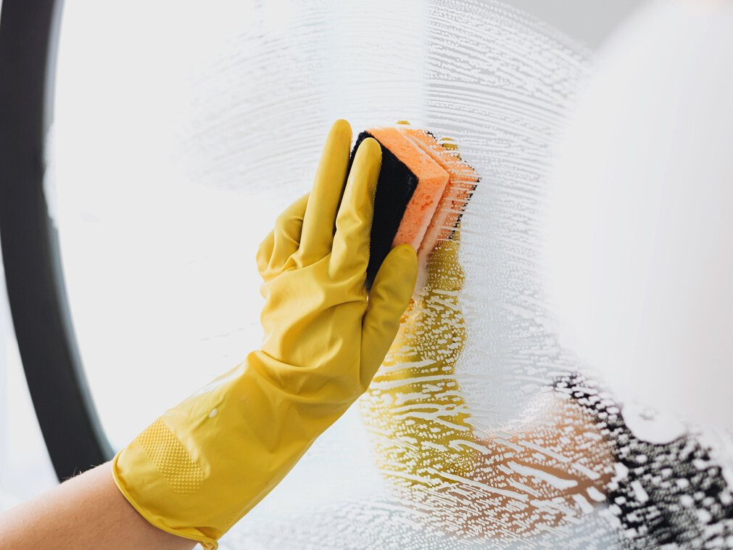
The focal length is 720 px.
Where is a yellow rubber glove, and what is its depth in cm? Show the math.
Location: (288, 363)
Opposite edges: (176, 534), (381, 150)
Span in the image = sqrt((381 - 176)**2 + (534 - 150)**2) = 435 px
Real span ~ 26.9 cm
Depth = focal length * real span / span in the image = 720 * 26.9 / 435 = 44.5 cm
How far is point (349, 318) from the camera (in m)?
0.439
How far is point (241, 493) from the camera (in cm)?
44.8
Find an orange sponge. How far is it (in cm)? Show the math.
Location: (416, 192)
Opposite edges: (370, 283), (427, 132)
Span in the image = sqrt((427 - 370)**2 + (283 - 132)**2) = 161 px
Real span ~ 9.5 cm
Depth = focal length * real span / span in the image = 720 * 9.5 / 161 = 42.5 cm
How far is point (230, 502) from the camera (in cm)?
44.8
